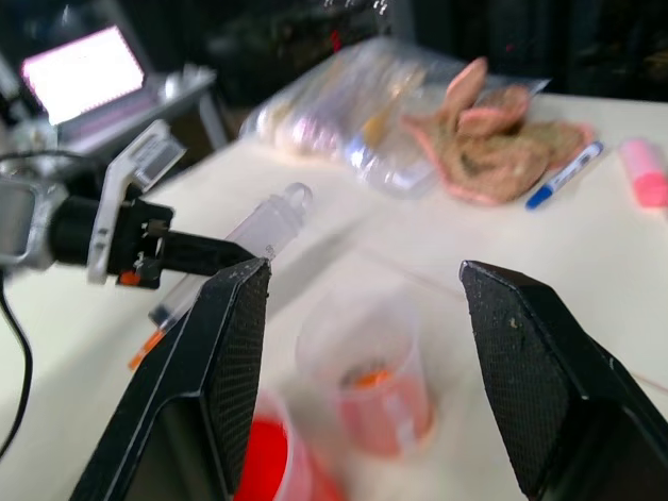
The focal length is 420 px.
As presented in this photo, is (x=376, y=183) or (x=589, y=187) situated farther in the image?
(x=376, y=183)

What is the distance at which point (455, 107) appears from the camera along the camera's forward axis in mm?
547

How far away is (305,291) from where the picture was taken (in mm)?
432

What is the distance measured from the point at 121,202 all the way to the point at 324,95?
47.2 centimetres

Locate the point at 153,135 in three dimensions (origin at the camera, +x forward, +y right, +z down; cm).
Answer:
(27.4, -11.8, -7.6)

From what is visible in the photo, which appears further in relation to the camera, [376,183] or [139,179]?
[376,183]

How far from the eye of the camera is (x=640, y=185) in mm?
396

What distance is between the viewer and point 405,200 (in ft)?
1.660

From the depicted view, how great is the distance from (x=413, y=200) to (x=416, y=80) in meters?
0.274

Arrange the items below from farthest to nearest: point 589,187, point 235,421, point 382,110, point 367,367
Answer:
1. point 382,110
2. point 589,187
3. point 367,367
4. point 235,421

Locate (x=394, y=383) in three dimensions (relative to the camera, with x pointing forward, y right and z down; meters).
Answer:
(0.234, 0.033, 0.074)

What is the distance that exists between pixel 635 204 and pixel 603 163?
7.9 cm

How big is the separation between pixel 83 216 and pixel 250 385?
0.249 m

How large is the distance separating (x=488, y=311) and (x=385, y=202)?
1.420ft

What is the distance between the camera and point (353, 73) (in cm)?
71.5

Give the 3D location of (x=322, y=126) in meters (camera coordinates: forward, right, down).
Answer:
(0.617, -0.016, -0.183)

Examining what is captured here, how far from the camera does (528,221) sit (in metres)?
0.419

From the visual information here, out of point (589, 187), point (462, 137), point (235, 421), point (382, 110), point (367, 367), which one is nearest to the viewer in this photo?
point (235, 421)

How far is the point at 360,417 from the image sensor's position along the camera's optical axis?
0.250 metres

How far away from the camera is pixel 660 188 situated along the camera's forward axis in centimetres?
38.0

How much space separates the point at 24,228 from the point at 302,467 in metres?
0.220

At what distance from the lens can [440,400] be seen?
29.5cm
